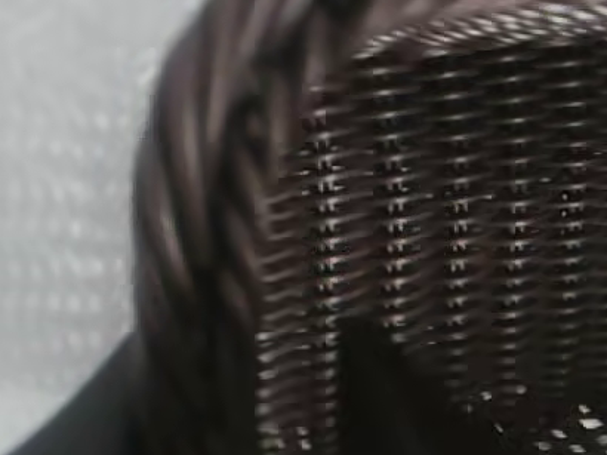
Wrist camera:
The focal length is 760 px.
Q1. Work out how much farther the spot at <541, 159> lies from the camera than the spot at <34, 144> does. Give it in inches.
A1. 1.4 inches

Q2. I want to know how far the spot at <58, 313> is from the camera. Give it in inches.
A2. 8.6 inches

Q3. Estimate how far the spot at <19, 239> lies from the spot at <142, 126> in the physical scene. Give it in inches.
A3. 1.8 inches

Q4. What's the range from the camera to the spot at <19, 239>? Give it in inches.
A4. 8.2 inches

Q5. From where this photo was taken, how far away is the spot at <6, 320>? Give it in inches.
A5. 8.4 inches

Q6. What depth would a depth sensor at the camera report for the spot at <142, 126>? Give it in inches.
A6. 8.3 inches

Q7. Range to the spot at <17, 263>? Give it in inches.
A7. 8.3 inches

